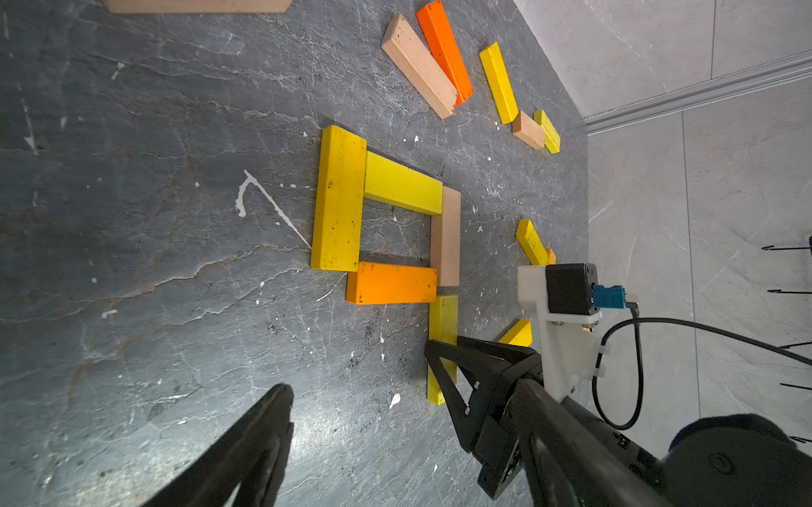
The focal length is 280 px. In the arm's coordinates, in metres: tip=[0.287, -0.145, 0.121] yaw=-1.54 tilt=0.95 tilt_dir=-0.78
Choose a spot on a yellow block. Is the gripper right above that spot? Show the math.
Yellow block: pixel (396, 185)
Spot straight below the gripper: (279, 350)
Offset right in the image ~ 0.077 m
Offset up in the image ~ 0.108 m
Image right, in the arm's axes = (cos(yaw), sin(yaw)) = (cos(-1.54), sin(-1.54)) = (0.031, -1.000)
Image up, in the arm's axes = (-sin(yaw), cos(yaw)) = (1.000, 0.031)
Move = offset right * image right + offset up * image up = 0.077 * (0.031, -1.000) + 0.108 * (1.000, 0.031) = (0.110, -0.074) m
Goal = tip + move = (0.287, -0.145) + (0.110, -0.074) = (0.397, -0.219) m
Length of the move = sqrt(0.110**2 + (-0.074)**2) = 0.133 m
Lined up (within 0.02 m)? 0.133 >= 0.02, so no
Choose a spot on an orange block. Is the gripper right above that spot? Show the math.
Orange block: pixel (382, 284)
Spot straight below the gripper: (279, 350)
Offset right in the image ~ 0.067 m
Offset up in the image ~ 0.036 m
Image right, in the arm's axes = (cos(yaw), sin(yaw)) = (cos(-1.54), sin(-1.54)) = (0.031, -1.000)
Image up, in the arm's axes = (-sin(yaw), cos(yaw)) = (1.000, 0.031)
Move = offset right * image right + offset up * image up = 0.067 * (0.031, -1.000) + 0.036 * (1.000, 0.031) = (0.038, -0.066) m
Goal = tip + move = (0.287, -0.145) + (0.038, -0.066) = (0.325, -0.211) m
Length of the move = sqrt(0.038**2 + (-0.066)**2) = 0.076 m
Lined up (within 0.02 m)? 0.076 >= 0.02, so no
